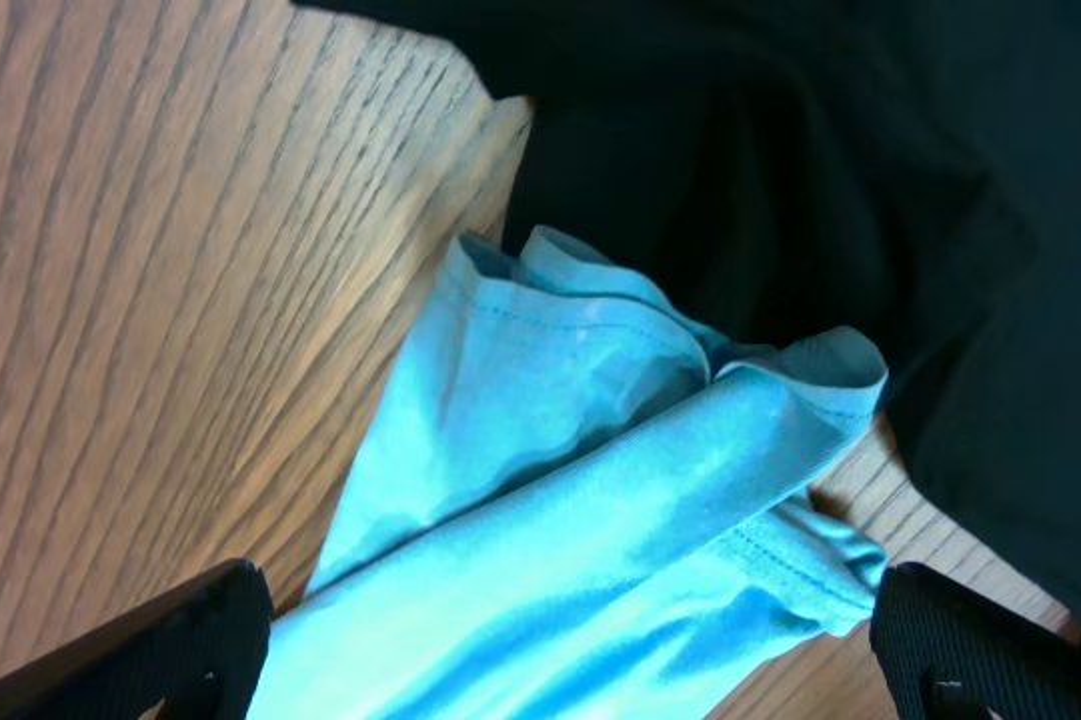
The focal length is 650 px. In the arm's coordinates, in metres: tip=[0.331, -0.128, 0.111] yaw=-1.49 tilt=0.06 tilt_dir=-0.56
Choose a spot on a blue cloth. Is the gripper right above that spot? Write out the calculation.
Blue cloth: at (583, 553)
Spot straight below the gripper: (560, 354)
Gap right in the image: about 0.007 m
Gap up in the image: about -0.069 m
Image right, in the arm's axes = (cos(yaw), sin(yaw)) = (cos(-1.49), sin(-1.49)) = (0.081, -0.997)
Image up, in the arm's axes = (-sin(yaw), cos(yaw)) = (0.997, 0.081)
Move = gap right * image right + gap up * image up = 0.007 * (0.081, -0.997) + (-0.069) * (0.997, 0.081) = (-0.068, -0.013) m
Goal = tip + move = (0.331, -0.128) + (-0.068, -0.013) = (0.263, -0.141) m
Length of the move = sqrt((-0.068)^2 + (-0.013)^2) = 0.069 m
Lined up (within 0.02 m)? 0.069 >= 0.02, so no
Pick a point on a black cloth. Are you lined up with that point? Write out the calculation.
Black cloth: at (911, 171)
Spot straight below the gripper: (560, 354)
Gap right in the image: about 0.086 m
Gap up in the image: about 0.052 m
Image right, in the arm's axes = (cos(yaw), sin(yaw)) = (cos(-1.49), sin(-1.49)) = (0.081, -0.997)
Image up, in the arm's axes = (-sin(yaw), cos(yaw)) = (0.997, 0.081)
Move = gap right * image right + gap up * image up = 0.086 * (0.081, -0.997) + 0.052 * (0.997, 0.081) = (0.059, -0.082) m
Goal = tip + move = (0.331, -0.128) + (0.059, -0.082) = (0.390, -0.210) m
Length of the move = sqrt(0.059^2 + (-0.082)^2) = 0.101 m
Lined up (within 0.02 m)? 0.101 >= 0.02, so no
